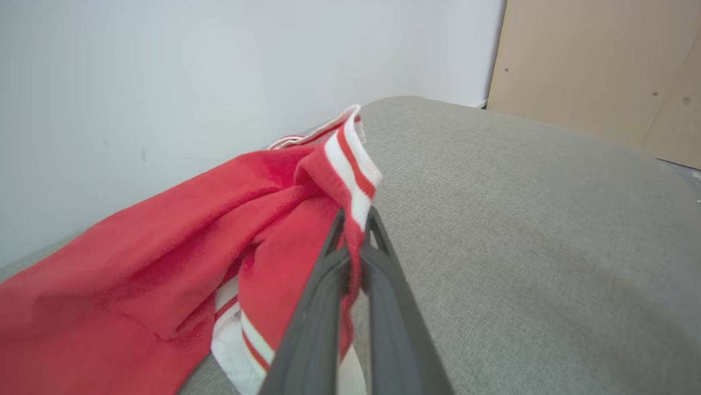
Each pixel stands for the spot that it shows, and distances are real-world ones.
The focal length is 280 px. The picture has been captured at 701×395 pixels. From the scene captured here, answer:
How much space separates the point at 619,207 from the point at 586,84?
94.8cm

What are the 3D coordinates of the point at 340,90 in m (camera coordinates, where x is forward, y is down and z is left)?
(0.664, -0.252, 0.023)

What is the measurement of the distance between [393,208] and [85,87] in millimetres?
439

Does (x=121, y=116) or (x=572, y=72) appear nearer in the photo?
(x=121, y=116)

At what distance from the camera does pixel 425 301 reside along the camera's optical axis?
17.6 cm

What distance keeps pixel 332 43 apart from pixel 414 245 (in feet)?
1.781

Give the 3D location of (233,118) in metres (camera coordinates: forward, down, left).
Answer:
(0.514, -0.145, 0.216)

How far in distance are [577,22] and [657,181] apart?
0.943 m

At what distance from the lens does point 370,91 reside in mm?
730

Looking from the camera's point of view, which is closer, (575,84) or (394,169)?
(394,169)

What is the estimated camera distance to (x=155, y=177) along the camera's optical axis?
457 millimetres

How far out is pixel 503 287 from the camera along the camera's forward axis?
0.186m

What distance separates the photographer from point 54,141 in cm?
35.4

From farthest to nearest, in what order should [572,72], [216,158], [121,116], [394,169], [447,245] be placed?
1. [572,72]
2. [216,158]
3. [121,116]
4. [394,169]
5. [447,245]

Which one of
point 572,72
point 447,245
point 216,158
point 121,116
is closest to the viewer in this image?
point 447,245

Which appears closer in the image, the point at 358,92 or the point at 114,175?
the point at 114,175

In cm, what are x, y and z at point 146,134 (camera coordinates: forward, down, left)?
(42.8, -9.9, 31.7)

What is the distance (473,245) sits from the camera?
0.700 ft

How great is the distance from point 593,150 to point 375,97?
1.710 feet

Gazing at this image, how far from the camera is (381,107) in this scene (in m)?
0.471

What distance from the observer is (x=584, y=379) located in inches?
5.59

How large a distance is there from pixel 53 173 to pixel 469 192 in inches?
21.04

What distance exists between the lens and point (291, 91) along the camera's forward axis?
575 mm
